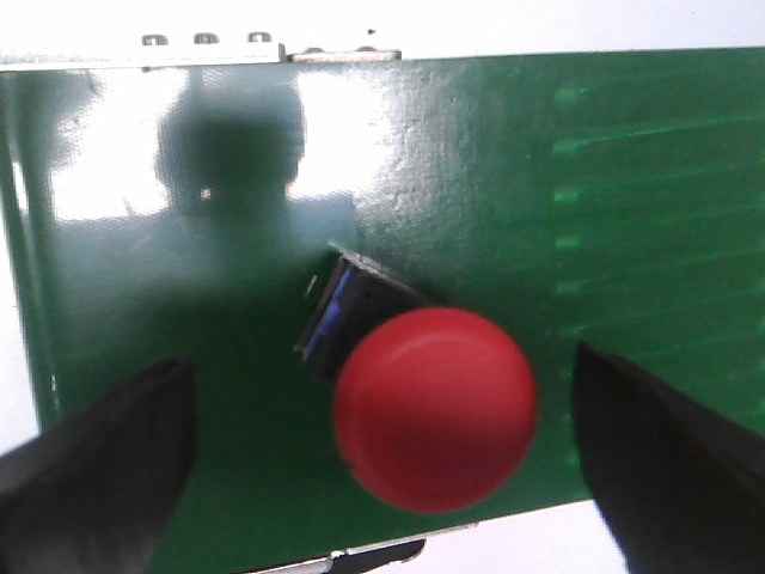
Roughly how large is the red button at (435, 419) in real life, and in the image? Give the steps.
Physical span ≈ 4.3 cm
Endpoints: (435, 307), (435, 512)
Apparent span = 512 − 307 = 205 px
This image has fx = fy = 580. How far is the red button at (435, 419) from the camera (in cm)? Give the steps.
Depth = focal length × physical span ÷ apparent span = 580 × 4.3 ÷ 205 = 12.2 cm
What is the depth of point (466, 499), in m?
0.125
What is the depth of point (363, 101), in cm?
17.0
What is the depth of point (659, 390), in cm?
9.1
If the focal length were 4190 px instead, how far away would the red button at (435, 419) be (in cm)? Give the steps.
Depth = focal length × physical span ÷ apparent span = 4190 × 4.3 ÷ 205 = 87.9 cm
